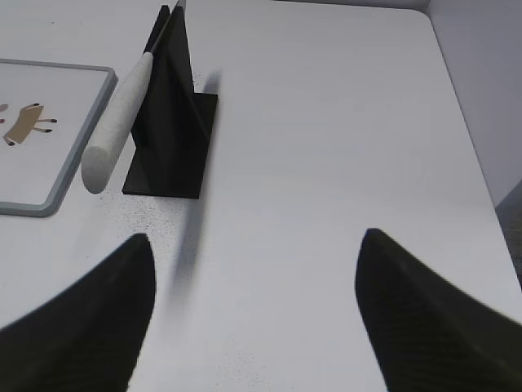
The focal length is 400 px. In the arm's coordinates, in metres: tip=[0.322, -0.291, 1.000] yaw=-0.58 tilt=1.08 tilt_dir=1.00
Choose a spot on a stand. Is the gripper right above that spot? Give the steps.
Stand: pixel (175, 122)
Going straight down, the gripper lands: below the picture
Error right in the picture ≈ -0.081 m
Error up in the picture ≈ 0.236 m
Picture right, in the arm's axes = (cos(yaw), sin(yaw)) = (cos(-0.58), sin(-0.58)) = (0.836, -0.548)
Picture up, in the arm's axes = (-sin(yaw), cos(yaw)) = (0.548, 0.836)
Move = error right * picture right + error up * picture up = -0.081 * (0.836, -0.548) + 0.236 * (0.548, 0.836) = (0.062, 0.242) m
Goal = tip + move = (0.322, -0.291) + (0.062, 0.242) = (0.384, -0.049) m
Length of the move = sqrt(0.062^2 + 0.242^2) = 0.250 m
Lined up (within 0.02 m)? 0.250 >= 0.02, so no
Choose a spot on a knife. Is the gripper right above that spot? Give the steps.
Knife: pixel (115, 126)
Going straight down, the gripper lands: below the picture
Error right in the picture ≈ -0.093 m
Error up in the picture ≈ 0.138 m
Picture right, in the arm's axes = (cos(yaw), sin(yaw)) = (cos(-0.58), sin(-0.58)) = (0.836, -0.548)
Picture up, in the arm's axes = (-sin(yaw), cos(yaw)) = (0.548, 0.836)
Move = error right * picture right + error up * picture up = -0.093 * (0.836, -0.548) + 0.138 * (0.548, 0.836) = (-0.002, 0.166) m
Goal = tip + move = (0.322, -0.291) + (-0.002, 0.166) = (0.320, -0.125) m
Length of the move = sqrt((-0.002)^2 + 0.166^2) = 0.166 m
Lined up (within 0.02 m)? 0.166 >= 0.02, so no
